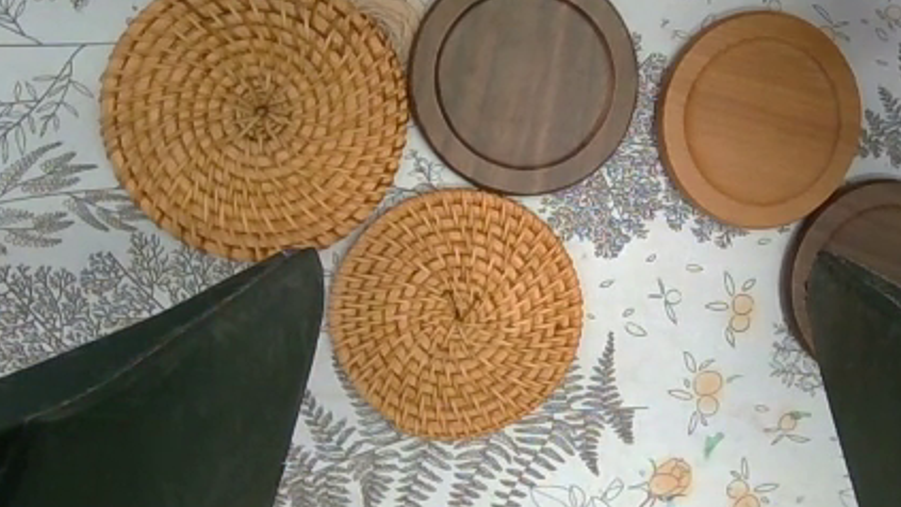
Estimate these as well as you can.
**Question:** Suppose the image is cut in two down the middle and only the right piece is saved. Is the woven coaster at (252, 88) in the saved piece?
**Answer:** No.

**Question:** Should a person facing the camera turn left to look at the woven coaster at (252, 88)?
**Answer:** No.

